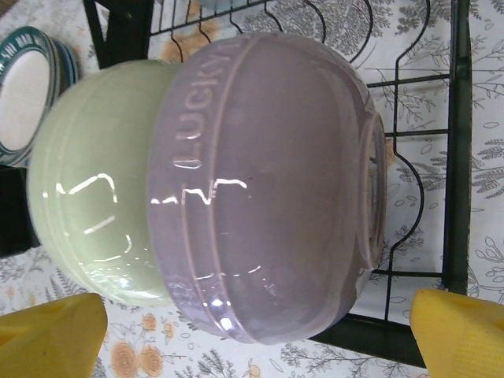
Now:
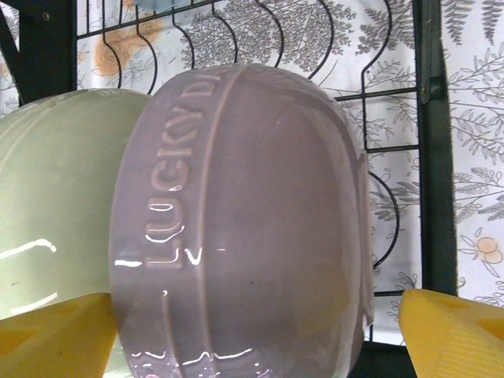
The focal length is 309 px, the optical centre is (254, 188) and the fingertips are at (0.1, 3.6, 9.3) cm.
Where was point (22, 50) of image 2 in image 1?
[107, 42]
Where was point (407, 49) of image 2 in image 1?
[447, 24]
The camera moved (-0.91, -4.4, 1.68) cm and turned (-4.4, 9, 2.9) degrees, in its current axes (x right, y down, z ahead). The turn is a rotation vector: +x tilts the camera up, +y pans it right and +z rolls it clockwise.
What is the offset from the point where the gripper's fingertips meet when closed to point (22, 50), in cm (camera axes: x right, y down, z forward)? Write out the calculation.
Same point in image 1: (107, 42)
Lens distortion: small
Corrected for the turn = (107, 42) rotated by (4.4, -9, -2.9) degrees = (25, 5)
Disparity in y = 5 − 50 = -45 px
Pixels from centre = 5 − 188 = -183 px
Depth = (focal length × move down − pixels from centre × move ahead) / disparity = (309 × (-4.4) − (-183) × 1.68) / (-45) = (-1359.6 − (-307.44)) / (-45) = -1052.16 / (-45) = 23.4 cm
Right of the camera ≈ -17.9 cm
Down from the camera ≈ -10.6 cm
From the fingertips = (right, down, depth) − fingertips = (-17.9, -10.6, 23.4) − (0.1, 3.6, 9.3) = (-18.0, -14.2, 14.1) cm
Would the fingertips close on that exact spot? no
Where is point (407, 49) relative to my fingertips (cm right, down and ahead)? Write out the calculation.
Same point in image 1: (447, 24)
Lens distortion: small
Corrected for the turn = (447, 24) rotated by (4.4, -9, -2.9) degrees = (383, -1)
Disparity in y = -1 − 49 = -50 px
Pixels from centre = -1 − 188 = -189 px
Depth = (focal length × move down − pixels from centre × move ahead) / disparity = (309 × (-4.4) − (-189) × 1.68) / (-50) = (-1359.6 − (-317.52)) / (-50) = -1042.08 / (-50) = 20.8 cm
Right of the camera ≈ 10.5 cm
Down from the camera ≈ -9.5 cm
From the fingertips = (right, down, depth) − fingertips = (10.5, -9.5, 20.8) − (0.1, 3.6, 9.3) = (10.4, -13.1, 11.5) cm
Would the fingertips close on that exact spot? no
